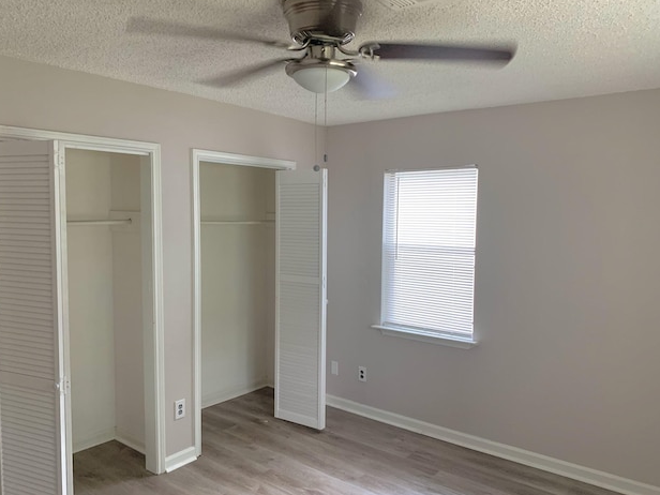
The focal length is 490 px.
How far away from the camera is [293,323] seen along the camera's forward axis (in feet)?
13.3

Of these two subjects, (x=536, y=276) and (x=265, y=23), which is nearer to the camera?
(x=265, y=23)

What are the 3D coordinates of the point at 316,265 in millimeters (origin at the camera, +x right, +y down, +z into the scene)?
(-106, 140, 3885)

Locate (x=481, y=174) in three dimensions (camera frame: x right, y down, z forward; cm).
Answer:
(111, -54, 359)

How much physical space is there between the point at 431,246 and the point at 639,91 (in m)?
1.69

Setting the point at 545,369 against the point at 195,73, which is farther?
the point at 545,369

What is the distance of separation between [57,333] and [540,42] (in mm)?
2633

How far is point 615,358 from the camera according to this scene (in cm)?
313

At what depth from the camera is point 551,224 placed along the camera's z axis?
331 cm

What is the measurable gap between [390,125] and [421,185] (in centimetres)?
57

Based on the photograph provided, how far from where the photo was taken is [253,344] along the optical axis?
194 inches

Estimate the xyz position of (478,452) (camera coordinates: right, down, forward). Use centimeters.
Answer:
(110, 151, 363)

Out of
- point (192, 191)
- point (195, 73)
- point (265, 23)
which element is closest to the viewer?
point (265, 23)

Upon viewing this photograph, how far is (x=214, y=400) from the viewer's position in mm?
4541

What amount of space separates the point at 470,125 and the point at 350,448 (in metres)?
2.56

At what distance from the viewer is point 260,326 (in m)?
5.01

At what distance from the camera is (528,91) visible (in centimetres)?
307

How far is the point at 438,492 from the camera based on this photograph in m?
3.11

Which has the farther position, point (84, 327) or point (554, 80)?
point (84, 327)

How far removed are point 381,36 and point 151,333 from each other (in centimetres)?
232

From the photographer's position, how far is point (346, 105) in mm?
3514

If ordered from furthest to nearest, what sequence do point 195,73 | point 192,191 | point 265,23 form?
1. point 192,191
2. point 195,73
3. point 265,23

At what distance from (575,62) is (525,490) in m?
2.56
